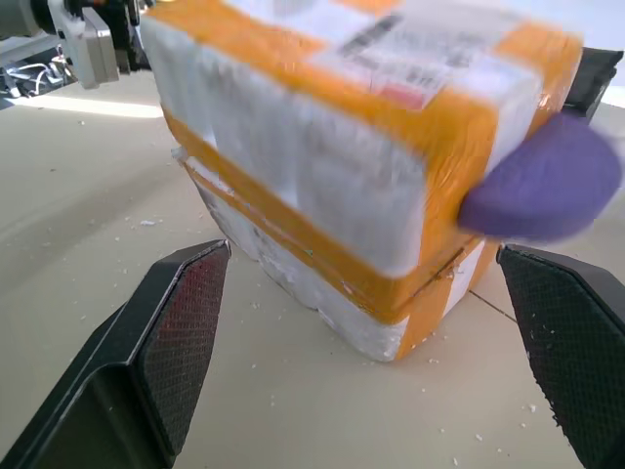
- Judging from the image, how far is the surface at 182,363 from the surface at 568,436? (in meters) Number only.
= 0.074
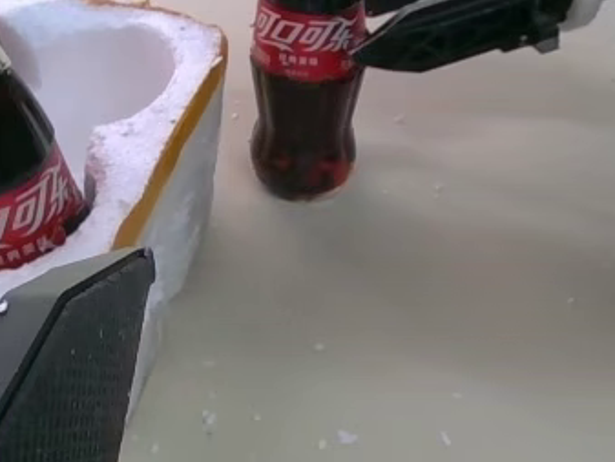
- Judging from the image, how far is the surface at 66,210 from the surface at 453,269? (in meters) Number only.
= 0.189
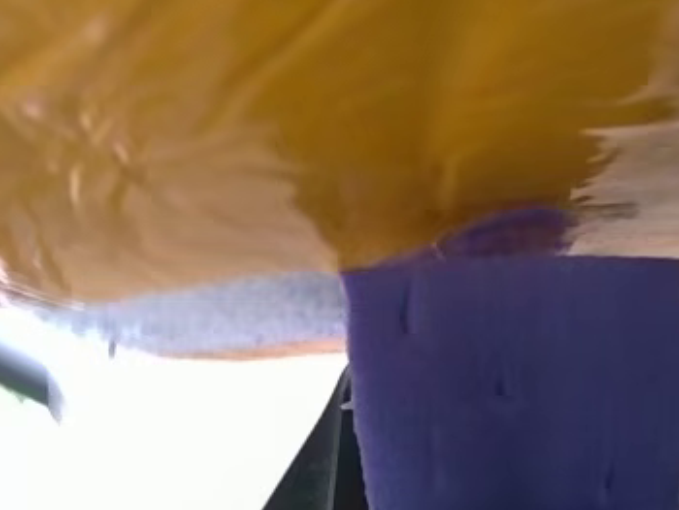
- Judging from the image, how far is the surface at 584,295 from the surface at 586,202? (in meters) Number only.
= 0.016
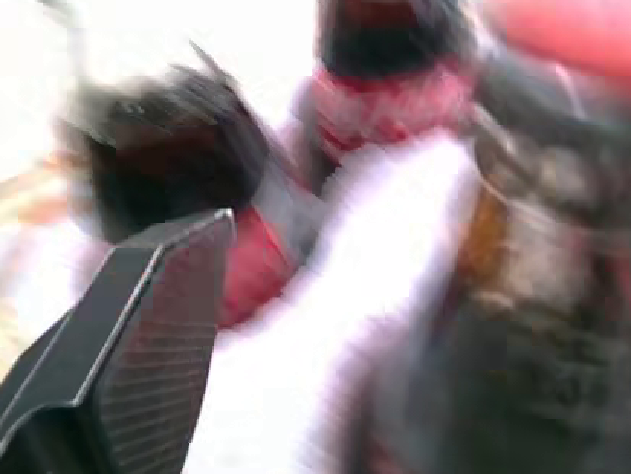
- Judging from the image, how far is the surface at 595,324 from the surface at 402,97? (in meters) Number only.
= 0.117
